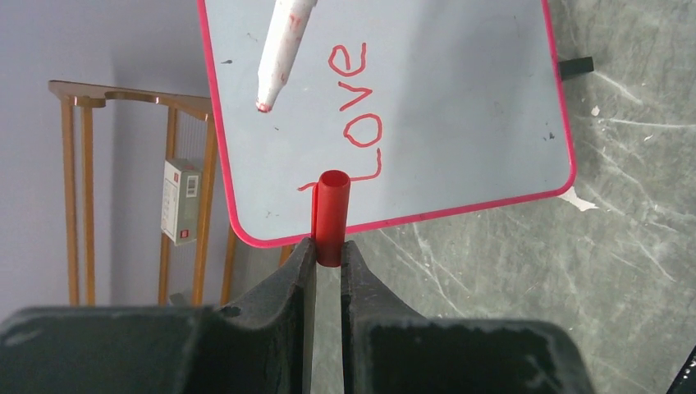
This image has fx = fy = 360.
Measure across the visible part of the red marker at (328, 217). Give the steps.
True span ≈ 1.3 cm
Edge pixels: (312, 216), (347, 219)
Span in pixels = √((347 - 312)² + (219 - 216)²) = 35 px
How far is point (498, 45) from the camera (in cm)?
30.6
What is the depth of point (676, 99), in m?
0.286
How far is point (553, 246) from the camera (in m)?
0.357
